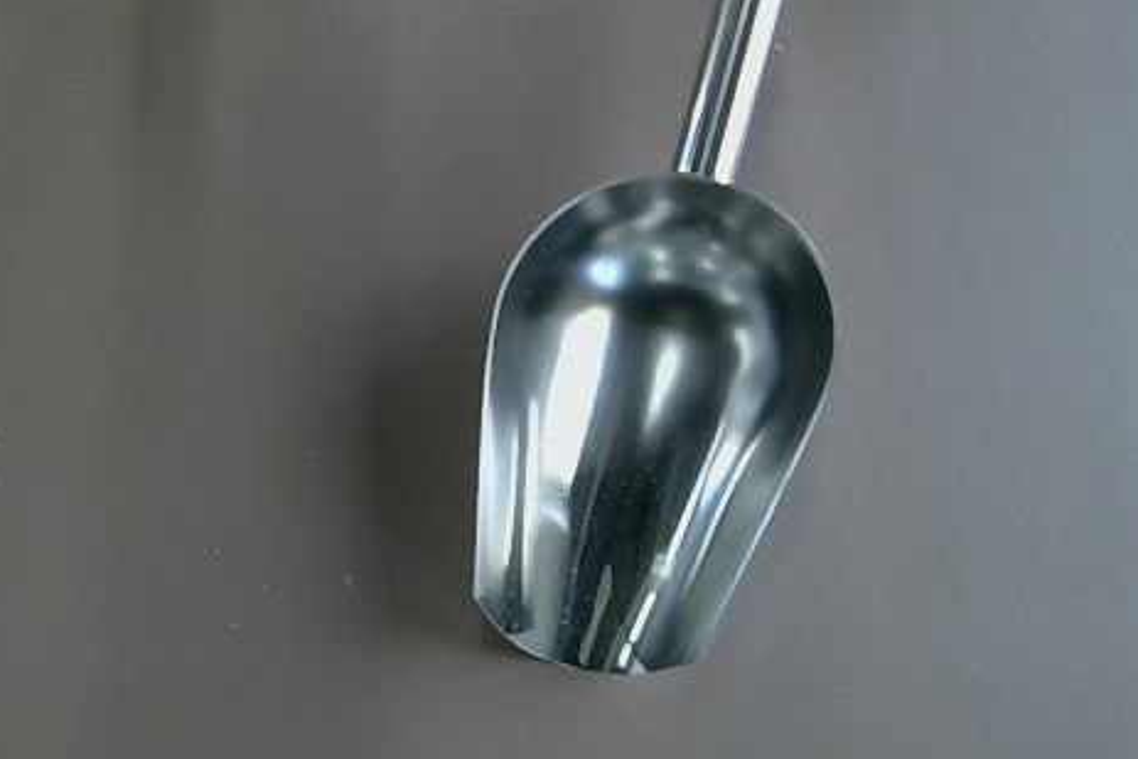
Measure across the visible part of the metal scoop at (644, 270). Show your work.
Real span: about 8.9 cm
Endpoints: (513, 261), (827, 284)
Span in the image = sqrt((827 - 513)^2 + (284 - 261)^2) = 315 px
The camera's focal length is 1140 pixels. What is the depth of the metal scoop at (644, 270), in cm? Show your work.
Distance from the camera = focal length * real span / span in the image = 1140 * 8.9 / 315 = 32.2 cm
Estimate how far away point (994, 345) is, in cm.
35.9
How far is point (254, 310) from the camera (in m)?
0.376
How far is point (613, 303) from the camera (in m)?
0.341
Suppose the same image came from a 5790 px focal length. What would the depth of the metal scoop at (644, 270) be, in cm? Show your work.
Distance from the camera = focal length * real span / span in the image = 5790 * 8.9 / 315 = 163.6 cm
